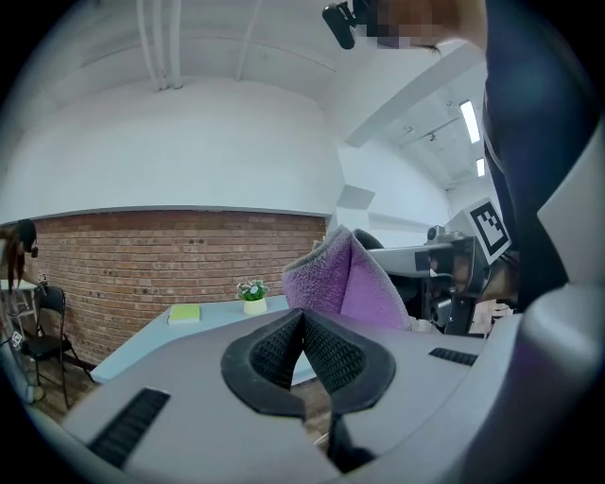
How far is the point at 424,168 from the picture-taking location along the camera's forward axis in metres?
2.969

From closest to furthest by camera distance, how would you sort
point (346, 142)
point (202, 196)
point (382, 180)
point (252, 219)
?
1. point (202, 196)
2. point (252, 219)
3. point (346, 142)
4. point (382, 180)

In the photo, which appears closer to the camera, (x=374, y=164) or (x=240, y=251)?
(x=240, y=251)

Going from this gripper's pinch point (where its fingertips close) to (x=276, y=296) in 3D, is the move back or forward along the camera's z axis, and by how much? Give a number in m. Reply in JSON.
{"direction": "forward", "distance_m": 0.964}

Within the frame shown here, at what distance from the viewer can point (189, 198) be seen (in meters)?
0.809

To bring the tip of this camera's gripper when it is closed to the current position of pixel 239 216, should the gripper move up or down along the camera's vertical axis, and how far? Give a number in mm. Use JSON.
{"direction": "up", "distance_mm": 227}

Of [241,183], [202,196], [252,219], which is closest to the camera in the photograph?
[202,196]

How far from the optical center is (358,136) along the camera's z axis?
1.183 meters

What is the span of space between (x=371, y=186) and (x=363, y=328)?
4.824 feet

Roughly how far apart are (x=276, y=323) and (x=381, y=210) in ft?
6.148

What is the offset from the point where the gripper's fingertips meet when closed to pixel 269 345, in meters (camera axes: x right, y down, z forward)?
(-0.026, 0.008, -0.040)

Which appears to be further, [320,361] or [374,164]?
[374,164]

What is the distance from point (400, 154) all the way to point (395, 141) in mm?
295

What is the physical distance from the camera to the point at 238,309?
0.769 meters

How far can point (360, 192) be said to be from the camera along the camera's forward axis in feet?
4.020

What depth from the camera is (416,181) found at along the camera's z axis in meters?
2.449

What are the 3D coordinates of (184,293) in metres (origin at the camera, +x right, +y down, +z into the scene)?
(-0.828, 0.389, 0.812)

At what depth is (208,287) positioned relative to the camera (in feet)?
2.927

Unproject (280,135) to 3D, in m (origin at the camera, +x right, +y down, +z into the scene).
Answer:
(-0.205, -0.991, 1.188)

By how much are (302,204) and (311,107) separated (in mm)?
1470

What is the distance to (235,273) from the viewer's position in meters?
0.994

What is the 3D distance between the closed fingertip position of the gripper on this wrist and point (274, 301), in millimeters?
950

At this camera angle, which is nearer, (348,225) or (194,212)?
(194,212)

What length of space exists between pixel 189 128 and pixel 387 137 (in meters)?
3.069

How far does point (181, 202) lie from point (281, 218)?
2.513 ft

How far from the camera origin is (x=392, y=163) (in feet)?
6.830

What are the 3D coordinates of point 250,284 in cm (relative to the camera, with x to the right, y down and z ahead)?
(-27.9, 24.9, 74.3)
